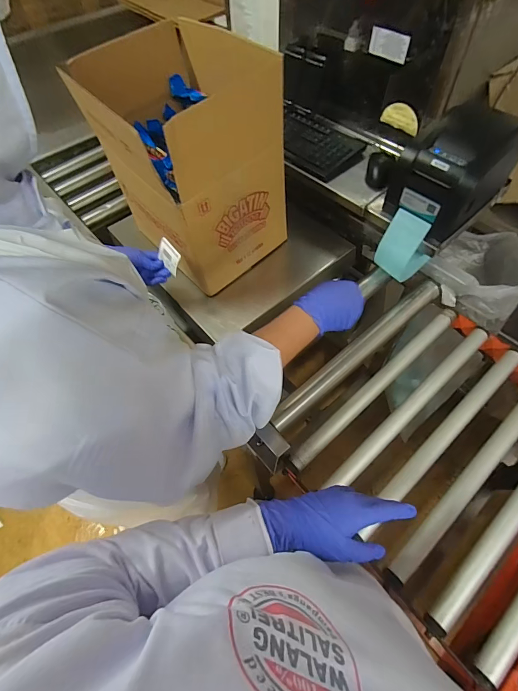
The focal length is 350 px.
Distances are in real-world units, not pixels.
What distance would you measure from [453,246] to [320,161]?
420 millimetres

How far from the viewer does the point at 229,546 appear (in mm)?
353

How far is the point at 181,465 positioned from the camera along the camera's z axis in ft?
1.25

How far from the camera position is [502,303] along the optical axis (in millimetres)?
740

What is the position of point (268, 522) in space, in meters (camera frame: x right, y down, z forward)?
(0.010, 0.187, 0.368)

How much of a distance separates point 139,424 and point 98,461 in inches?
1.91

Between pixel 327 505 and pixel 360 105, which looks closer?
pixel 327 505

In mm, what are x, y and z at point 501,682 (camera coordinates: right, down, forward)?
(307, 426, 440)

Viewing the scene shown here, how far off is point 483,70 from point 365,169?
560 mm

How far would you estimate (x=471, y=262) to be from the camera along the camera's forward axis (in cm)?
89.8

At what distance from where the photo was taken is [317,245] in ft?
3.07

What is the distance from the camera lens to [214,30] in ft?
2.15

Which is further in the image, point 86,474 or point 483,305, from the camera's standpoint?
point 483,305

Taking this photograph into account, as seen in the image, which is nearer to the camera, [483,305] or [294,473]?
[294,473]

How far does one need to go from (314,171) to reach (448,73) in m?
0.30

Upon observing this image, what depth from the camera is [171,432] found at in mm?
378

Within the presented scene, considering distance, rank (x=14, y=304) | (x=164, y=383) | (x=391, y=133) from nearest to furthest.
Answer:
1. (x=14, y=304)
2. (x=164, y=383)
3. (x=391, y=133)

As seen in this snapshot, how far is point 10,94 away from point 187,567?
0.42 metres

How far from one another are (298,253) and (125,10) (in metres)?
1.71

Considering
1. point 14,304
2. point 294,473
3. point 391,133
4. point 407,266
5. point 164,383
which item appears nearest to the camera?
point 14,304

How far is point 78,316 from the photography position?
0.27 metres

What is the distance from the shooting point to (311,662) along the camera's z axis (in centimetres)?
18.7

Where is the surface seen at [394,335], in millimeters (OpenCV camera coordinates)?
(280, -21, 720)
